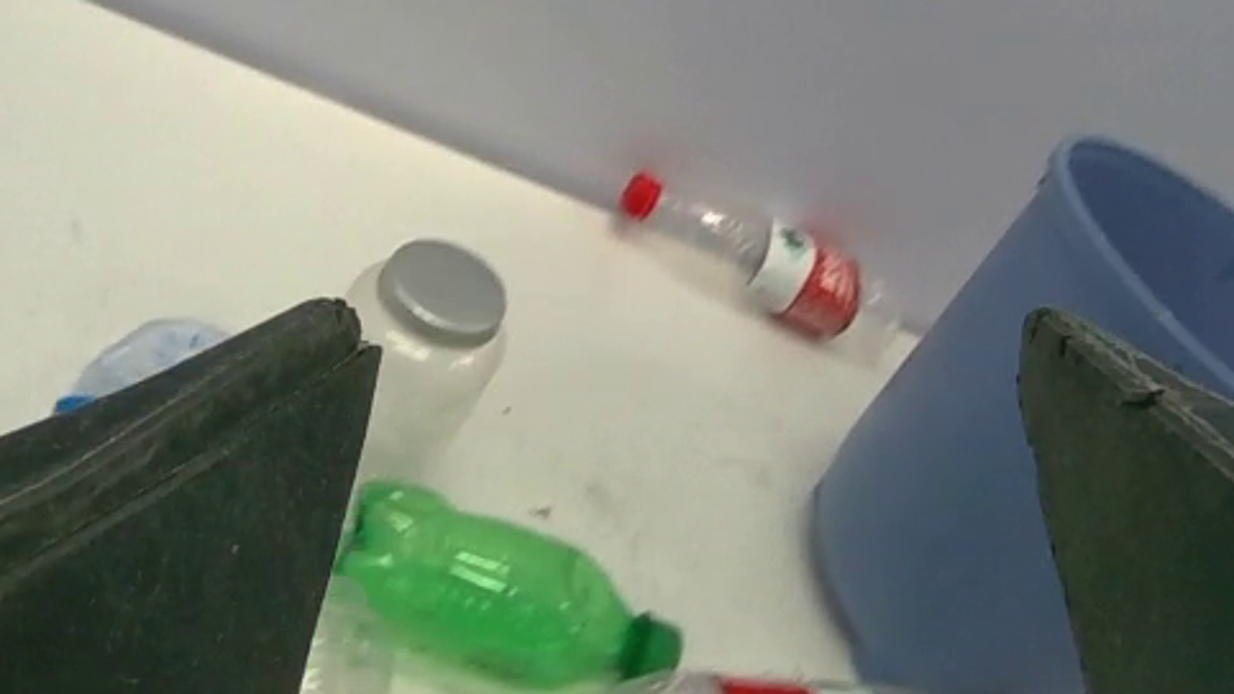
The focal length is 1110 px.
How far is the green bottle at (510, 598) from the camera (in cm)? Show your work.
Actual span: about 6.6 cm
Endpoints: (479, 682), (536, 531)
Span in pixels = sqrt((536 - 479)^2 + (682 - 531)^2) = 161 px
Distance = focal length * actual span / span in pixels = 1110 * 6.6 / 161 = 45.5 cm
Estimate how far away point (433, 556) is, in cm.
45.3
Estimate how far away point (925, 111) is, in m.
0.794
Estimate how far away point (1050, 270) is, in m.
0.502
